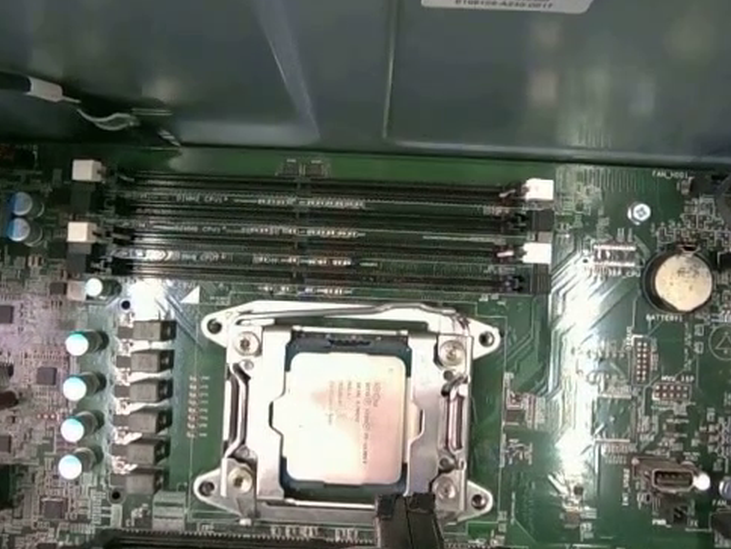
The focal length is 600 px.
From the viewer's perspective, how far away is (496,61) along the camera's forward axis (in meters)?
0.135

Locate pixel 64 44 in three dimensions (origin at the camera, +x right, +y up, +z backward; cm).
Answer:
(-7.1, 5.4, -14.2)

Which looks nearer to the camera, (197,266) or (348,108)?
(348,108)

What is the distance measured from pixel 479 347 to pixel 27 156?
173 mm

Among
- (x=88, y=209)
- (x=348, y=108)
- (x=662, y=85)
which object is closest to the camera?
(x=662, y=85)

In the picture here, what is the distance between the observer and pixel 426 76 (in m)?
0.145

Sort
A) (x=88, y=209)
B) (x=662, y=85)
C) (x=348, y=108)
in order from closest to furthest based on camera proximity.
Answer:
(x=662, y=85), (x=348, y=108), (x=88, y=209)

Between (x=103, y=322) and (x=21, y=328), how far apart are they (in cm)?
2.9

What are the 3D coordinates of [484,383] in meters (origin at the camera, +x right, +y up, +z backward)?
(0.041, -0.038, -0.208)

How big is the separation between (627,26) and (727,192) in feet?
0.404

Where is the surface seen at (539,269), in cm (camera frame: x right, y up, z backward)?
(5.6, 0.1, -19.3)

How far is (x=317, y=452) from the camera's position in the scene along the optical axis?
20.0 centimetres

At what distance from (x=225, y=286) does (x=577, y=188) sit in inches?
5.07

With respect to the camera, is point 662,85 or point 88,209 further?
point 88,209

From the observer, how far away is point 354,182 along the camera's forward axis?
210 mm

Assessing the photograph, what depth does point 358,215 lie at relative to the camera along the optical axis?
20.8cm

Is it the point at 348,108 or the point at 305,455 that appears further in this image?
the point at 305,455

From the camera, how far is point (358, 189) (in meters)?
0.210

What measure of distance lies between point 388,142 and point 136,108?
8.2cm

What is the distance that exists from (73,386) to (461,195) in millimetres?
147

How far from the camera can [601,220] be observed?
8.30 inches

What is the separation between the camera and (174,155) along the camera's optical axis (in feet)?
0.696

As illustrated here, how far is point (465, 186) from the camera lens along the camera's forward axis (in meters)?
0.208
